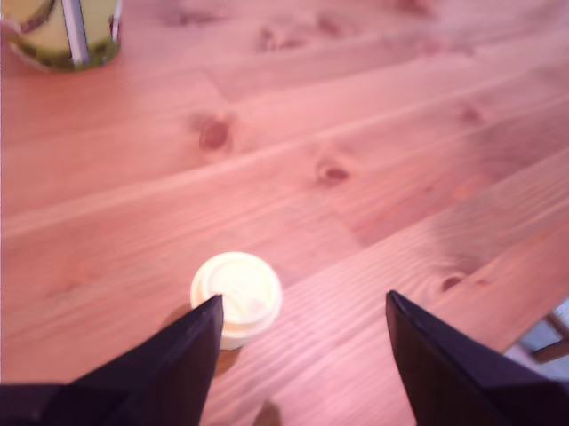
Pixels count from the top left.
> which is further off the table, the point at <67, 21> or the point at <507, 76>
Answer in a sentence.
The point at <67, 21> is higher.
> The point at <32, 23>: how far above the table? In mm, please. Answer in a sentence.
It's 36 mm up.
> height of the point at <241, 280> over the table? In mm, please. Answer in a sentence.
Its height is 39 mm.
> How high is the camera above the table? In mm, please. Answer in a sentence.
The camera is at 191 mm.
